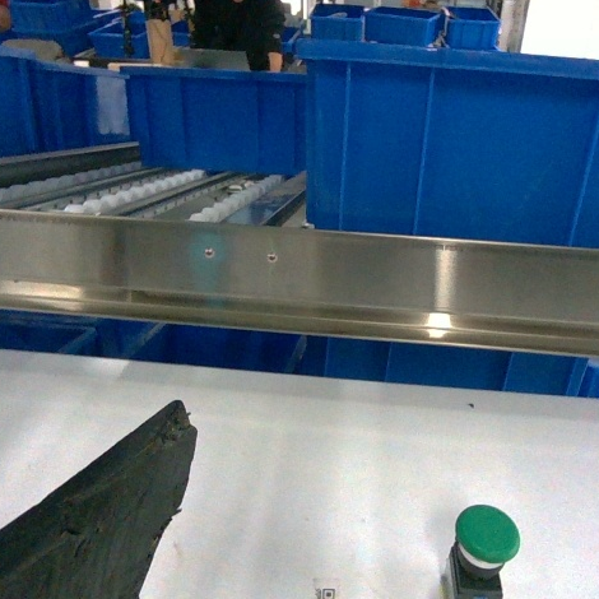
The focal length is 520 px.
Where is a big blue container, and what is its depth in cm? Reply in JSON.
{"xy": [208, 120], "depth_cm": 88.7}
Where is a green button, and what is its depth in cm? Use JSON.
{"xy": [488, 534], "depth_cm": 30.4}
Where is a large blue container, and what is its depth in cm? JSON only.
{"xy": [80, 102], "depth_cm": 96.8}
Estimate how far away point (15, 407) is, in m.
0.49
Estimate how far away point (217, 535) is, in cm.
37.8
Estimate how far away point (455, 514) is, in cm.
40.3
